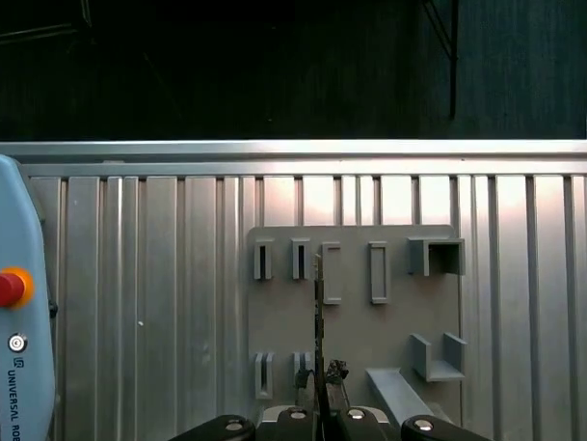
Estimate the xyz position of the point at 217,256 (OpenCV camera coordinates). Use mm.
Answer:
(-76, 36, 381)

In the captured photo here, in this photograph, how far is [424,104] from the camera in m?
1.231

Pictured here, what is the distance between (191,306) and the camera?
378 millimetres

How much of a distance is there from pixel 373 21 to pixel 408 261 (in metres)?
1.121

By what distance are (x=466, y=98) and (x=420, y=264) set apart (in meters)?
1.086

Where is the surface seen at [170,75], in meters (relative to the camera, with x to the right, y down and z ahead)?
(-0.395, -0.463, 1.226)

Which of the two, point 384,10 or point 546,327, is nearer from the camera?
point 546,327

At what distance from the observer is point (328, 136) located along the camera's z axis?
1220 millimetres

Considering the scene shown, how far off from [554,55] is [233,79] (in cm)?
106.2

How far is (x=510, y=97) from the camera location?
124.4 centimetres

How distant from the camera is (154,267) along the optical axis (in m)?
0.380

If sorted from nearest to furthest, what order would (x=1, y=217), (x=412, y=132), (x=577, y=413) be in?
(x=1, y=217) < (x=577, y=413) < (x=412, y=132)

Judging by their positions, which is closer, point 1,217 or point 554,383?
point 1,217

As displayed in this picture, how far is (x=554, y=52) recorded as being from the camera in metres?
1.263

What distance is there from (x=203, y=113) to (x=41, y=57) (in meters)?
0.553

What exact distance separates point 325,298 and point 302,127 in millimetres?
933

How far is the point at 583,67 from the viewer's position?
4.137ft

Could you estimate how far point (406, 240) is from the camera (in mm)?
379

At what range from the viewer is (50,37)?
1204mm

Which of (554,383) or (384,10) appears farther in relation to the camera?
(384,10)

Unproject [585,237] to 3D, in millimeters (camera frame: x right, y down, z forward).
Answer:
(299, 18, 386)

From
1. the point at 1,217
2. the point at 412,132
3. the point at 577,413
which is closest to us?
the point at 1,217

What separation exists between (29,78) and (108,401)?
4.094ft
